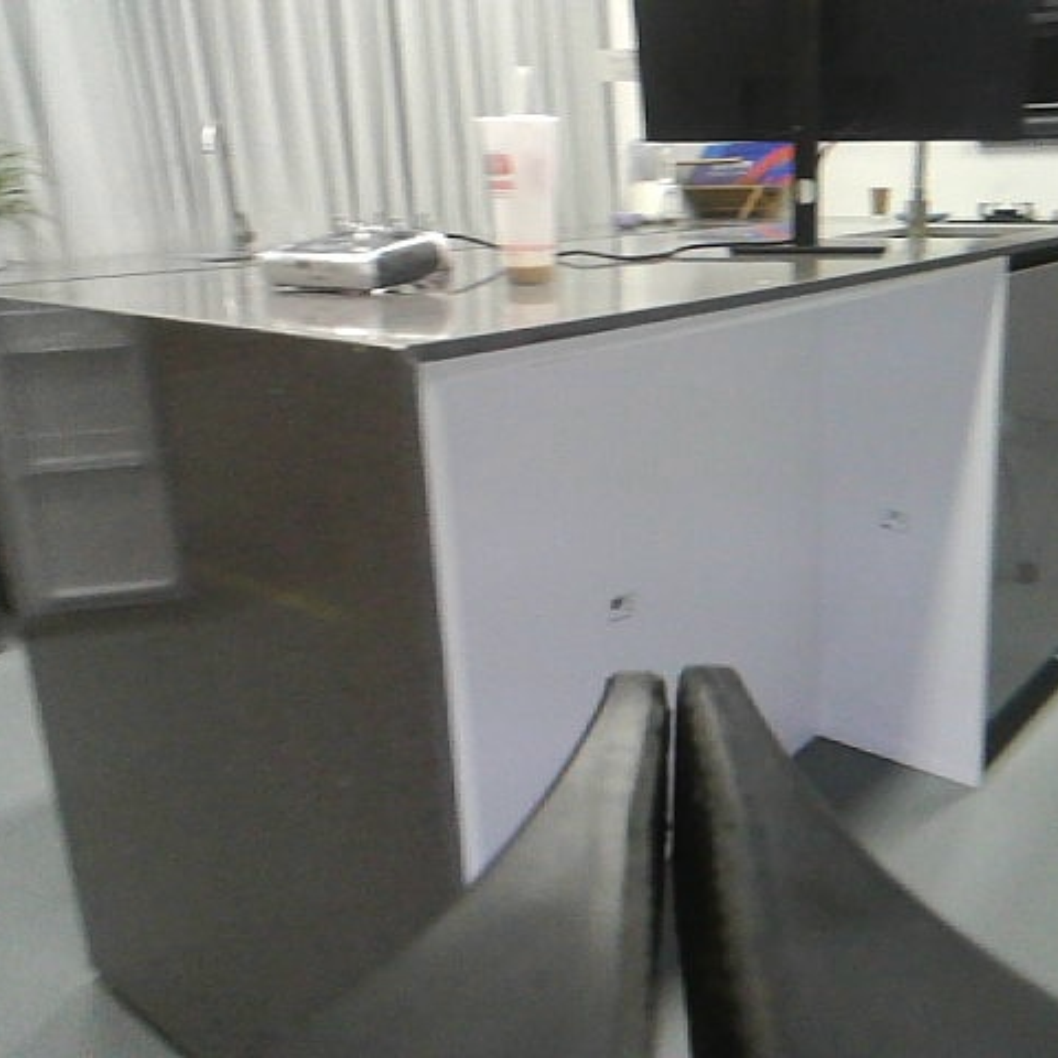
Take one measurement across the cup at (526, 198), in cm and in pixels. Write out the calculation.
Physical size: about 7.3 cm
Opposite edges: (492, 198), (556, 198)
Size in the image = 556 - 492 = 64 px
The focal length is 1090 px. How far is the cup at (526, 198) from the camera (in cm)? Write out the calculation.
Distance from the camera = focal length * physical size / size in the image = 1090 * 7.3 / 64 = 124.3 cm
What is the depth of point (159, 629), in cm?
111.2
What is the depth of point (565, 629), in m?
1.355
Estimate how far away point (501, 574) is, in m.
1.191
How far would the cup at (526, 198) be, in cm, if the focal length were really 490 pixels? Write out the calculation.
Distance from the camera = focal length * physical size / size in the image = 490 * 7.3 / 64 = 55.9 cm
